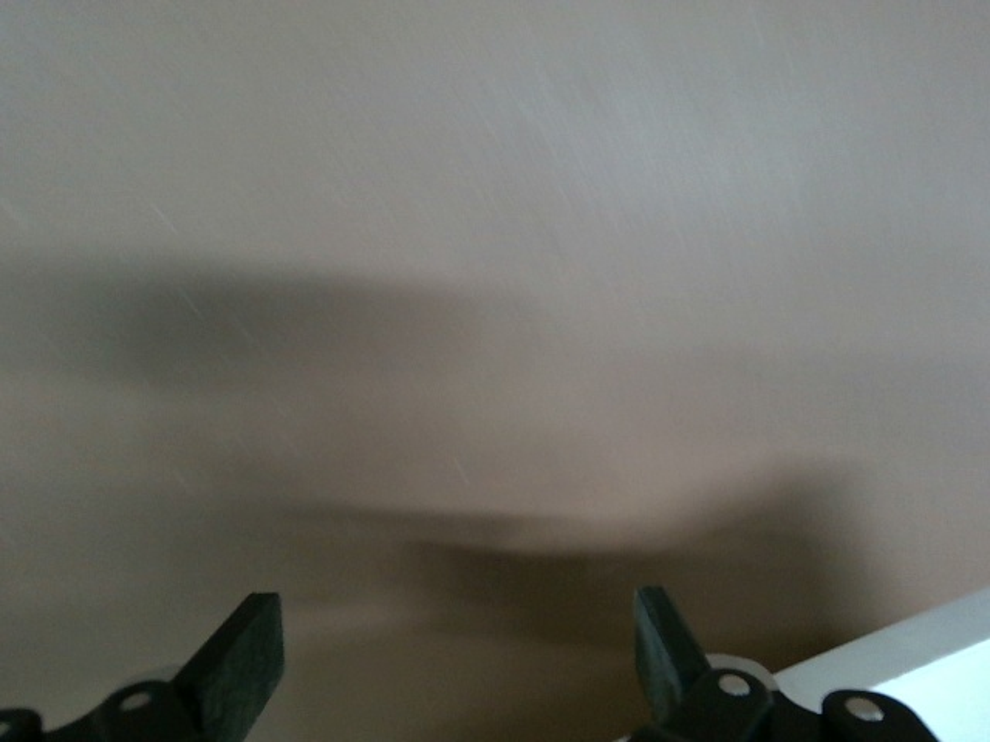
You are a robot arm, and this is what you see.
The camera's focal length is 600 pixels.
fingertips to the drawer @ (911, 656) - 4.5 inches to the right, 0.3 inches down, 0.6 inches back
